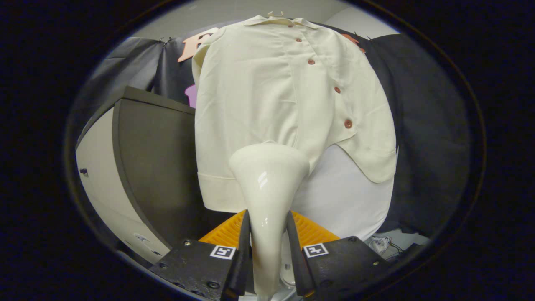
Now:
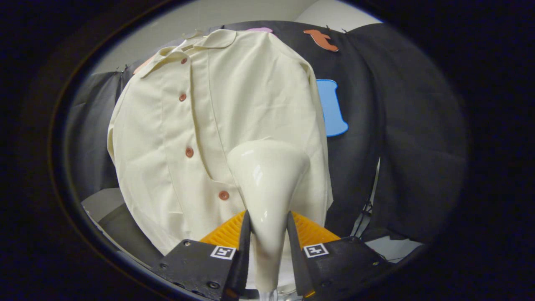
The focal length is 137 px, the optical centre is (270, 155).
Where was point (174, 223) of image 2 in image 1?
[280, 117]
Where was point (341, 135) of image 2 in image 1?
hidden
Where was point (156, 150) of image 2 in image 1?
[278, 58]
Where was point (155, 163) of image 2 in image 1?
[276, 65]
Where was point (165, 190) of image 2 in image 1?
[283, 84]
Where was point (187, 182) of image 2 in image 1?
[313, 80]
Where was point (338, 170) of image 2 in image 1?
hidden
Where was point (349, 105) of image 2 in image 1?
hidden
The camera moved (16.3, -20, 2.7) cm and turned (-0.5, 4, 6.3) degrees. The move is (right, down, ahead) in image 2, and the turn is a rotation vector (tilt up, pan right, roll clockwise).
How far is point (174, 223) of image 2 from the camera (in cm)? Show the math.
In image 1: (280, 117)
Lens distortion: too large to triangulate
Depth: about 16.6 cm
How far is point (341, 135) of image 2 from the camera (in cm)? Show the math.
In image 1: hidden, so can't triangulate
Depth: about 58.6 cm
